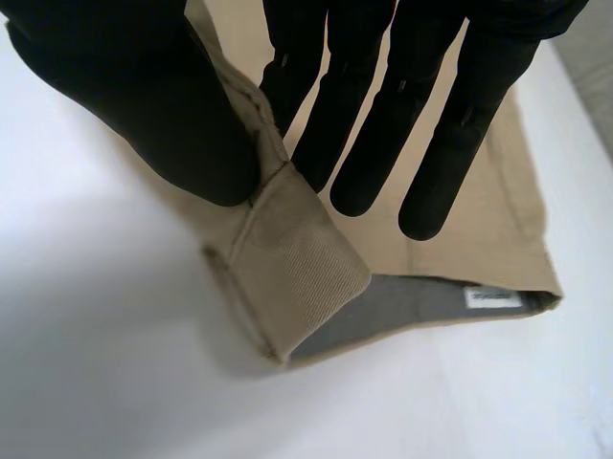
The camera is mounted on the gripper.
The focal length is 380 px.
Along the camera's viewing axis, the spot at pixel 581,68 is 62.9 cm out.
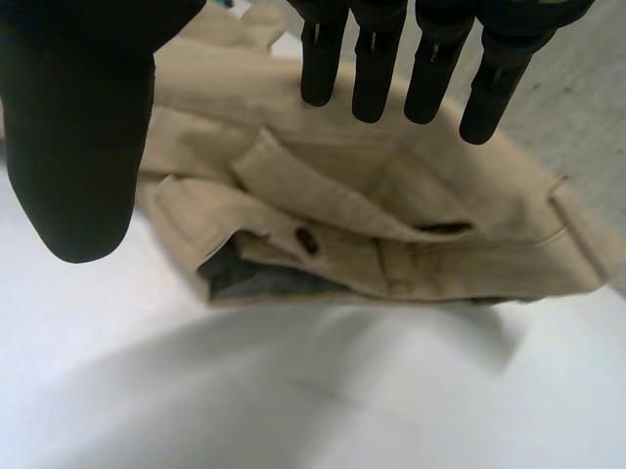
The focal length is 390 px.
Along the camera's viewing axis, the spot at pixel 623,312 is 46.9 cm out.
